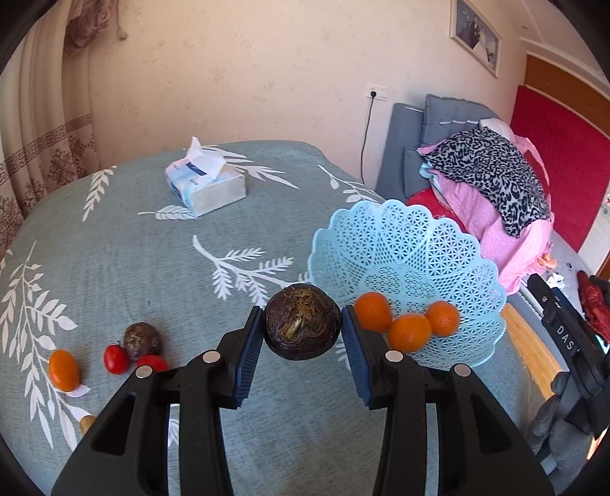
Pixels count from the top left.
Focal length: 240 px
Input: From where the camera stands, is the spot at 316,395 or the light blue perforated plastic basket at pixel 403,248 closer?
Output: The spot at 316,395.
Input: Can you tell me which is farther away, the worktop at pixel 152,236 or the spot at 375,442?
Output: The worktop at pixel 152,236.
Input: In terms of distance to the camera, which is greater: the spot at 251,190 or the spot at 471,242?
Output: The spot at 251,190.
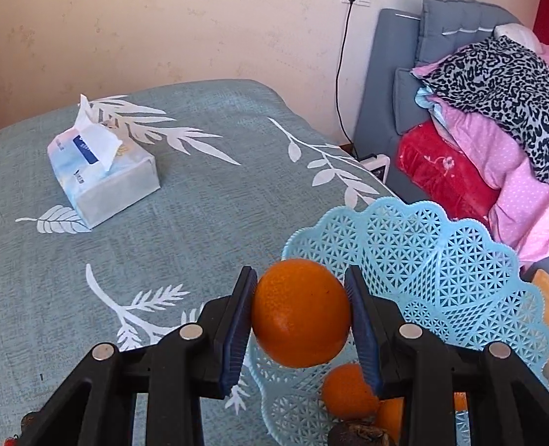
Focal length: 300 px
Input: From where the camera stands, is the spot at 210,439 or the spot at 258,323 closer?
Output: The spot at 258,323.
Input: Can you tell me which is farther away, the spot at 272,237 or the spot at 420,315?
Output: The spot at 272,237.
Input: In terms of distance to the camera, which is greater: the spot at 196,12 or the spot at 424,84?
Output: The spot at 424,84.
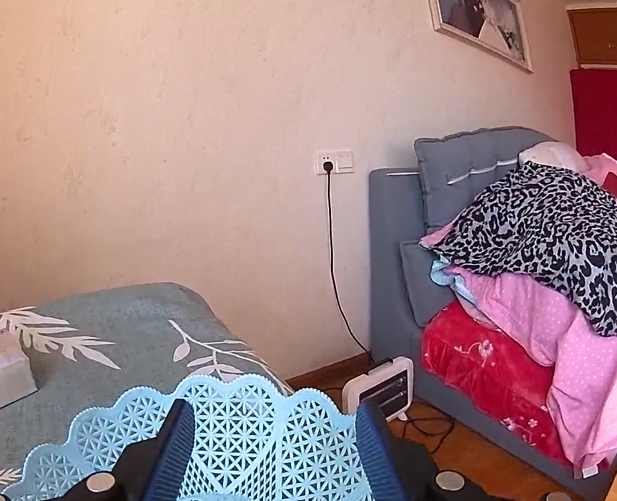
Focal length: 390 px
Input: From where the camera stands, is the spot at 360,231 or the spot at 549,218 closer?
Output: The spot at 549,218.
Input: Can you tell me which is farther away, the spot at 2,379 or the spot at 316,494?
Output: The spot at 2,379.
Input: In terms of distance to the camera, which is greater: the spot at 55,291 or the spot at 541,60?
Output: The spot at 541,60.
